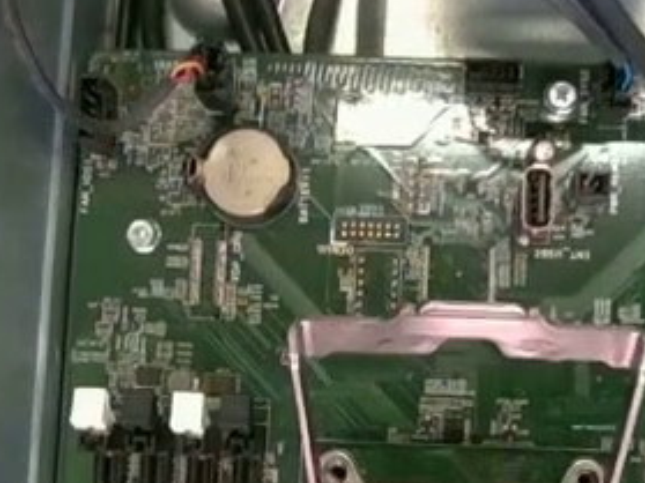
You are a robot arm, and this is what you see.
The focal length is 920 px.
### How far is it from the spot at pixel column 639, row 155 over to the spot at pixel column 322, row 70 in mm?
76 millimeters

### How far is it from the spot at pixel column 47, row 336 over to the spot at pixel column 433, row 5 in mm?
121 millimeters

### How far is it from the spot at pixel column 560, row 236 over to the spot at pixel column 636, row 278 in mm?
20 millimeters

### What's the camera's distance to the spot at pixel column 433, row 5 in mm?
235 millimeters

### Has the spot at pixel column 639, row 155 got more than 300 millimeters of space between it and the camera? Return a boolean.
false

